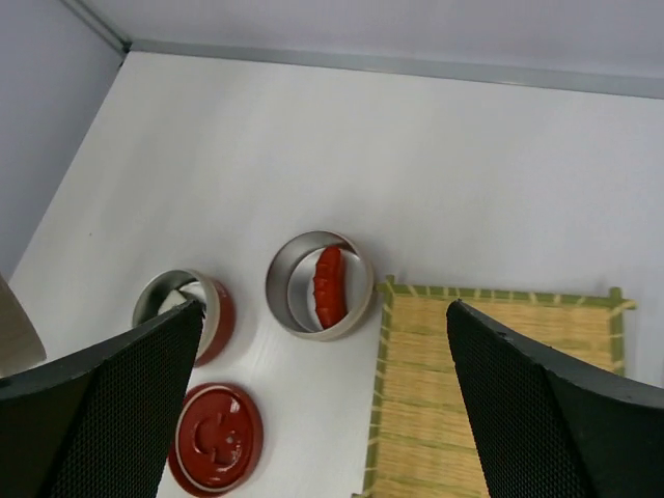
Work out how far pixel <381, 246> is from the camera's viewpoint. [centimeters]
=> 45.5
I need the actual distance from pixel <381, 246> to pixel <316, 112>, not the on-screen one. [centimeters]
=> 21.5
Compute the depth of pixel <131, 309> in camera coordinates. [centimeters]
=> 55.5
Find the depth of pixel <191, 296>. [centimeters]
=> 49.6
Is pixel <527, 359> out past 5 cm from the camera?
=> yes
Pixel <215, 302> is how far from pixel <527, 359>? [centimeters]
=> 40.6
